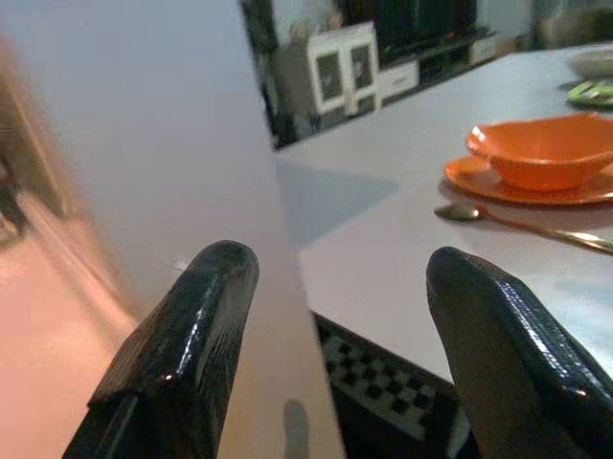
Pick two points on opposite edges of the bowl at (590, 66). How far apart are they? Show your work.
Real span ≈ 5.9 cm
Endpoints: (589, 51), (592, 78)
Span in the image = √((592 − 589)² + (78 − 51)²) = 27 px
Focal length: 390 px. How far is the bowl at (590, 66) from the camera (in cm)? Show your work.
Distance from the camera = focal length × real span / span in the image = 390 × 5.9 / 27 = 85.2 cm
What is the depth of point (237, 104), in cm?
16.0
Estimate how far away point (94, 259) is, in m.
0.135
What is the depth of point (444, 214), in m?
0.450
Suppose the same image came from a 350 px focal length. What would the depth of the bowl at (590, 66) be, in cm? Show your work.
Distance from the camera = focal length × real span / span in the image = 350 × 5.9 / 27 = 76.5 cm
